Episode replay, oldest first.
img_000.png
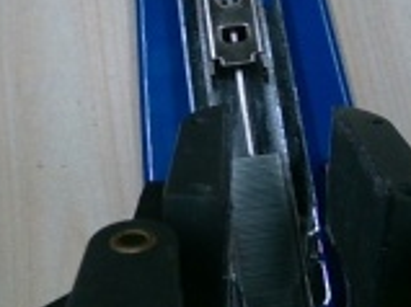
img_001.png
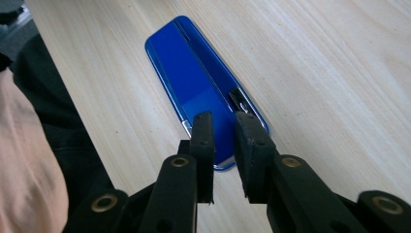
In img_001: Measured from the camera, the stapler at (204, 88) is 16.6 cm away.
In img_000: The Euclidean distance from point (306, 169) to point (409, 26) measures 6.1 cm.
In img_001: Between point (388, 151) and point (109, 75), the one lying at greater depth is point (109, 75).
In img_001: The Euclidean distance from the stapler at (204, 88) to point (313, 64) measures 8.8 cm.
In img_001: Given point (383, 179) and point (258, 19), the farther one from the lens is point (258, 19).
